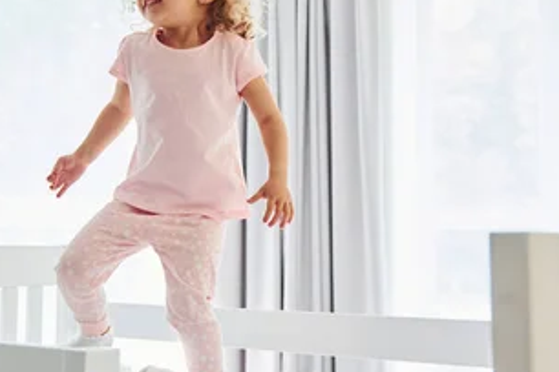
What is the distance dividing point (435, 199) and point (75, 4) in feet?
4.06

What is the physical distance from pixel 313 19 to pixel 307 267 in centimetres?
70

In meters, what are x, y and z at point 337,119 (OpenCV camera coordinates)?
(0.16, -0.19, 2.79)

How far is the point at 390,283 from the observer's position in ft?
9.08

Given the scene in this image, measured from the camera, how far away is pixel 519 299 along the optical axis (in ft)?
2.52

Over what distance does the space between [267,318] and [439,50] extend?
1.38 metres

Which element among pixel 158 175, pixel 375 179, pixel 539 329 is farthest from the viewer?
pixel 375 179

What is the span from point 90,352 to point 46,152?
6.72 feet

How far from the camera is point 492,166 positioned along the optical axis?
2981 millimetres

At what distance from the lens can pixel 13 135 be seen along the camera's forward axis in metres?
2.92

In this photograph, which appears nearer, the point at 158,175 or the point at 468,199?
the point at 158,175

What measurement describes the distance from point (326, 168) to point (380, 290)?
1.20 ft

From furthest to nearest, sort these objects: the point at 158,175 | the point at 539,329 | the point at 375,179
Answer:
the point at 375,179 → the point at 158,175 → the point at 539,329

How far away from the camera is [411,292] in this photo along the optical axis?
288 centimetres

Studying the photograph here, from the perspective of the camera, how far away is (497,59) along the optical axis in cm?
300

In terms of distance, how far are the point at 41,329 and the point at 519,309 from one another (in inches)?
57.6

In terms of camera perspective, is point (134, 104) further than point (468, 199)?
No

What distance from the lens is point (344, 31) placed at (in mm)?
2811

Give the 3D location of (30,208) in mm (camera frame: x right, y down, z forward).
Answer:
(-731, 67, 2927)

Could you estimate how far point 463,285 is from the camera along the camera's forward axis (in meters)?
2.98

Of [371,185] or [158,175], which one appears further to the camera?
[371,185]

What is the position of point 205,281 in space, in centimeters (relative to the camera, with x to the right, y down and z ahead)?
(-12, 15, 157)

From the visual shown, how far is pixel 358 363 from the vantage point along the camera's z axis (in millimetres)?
2720
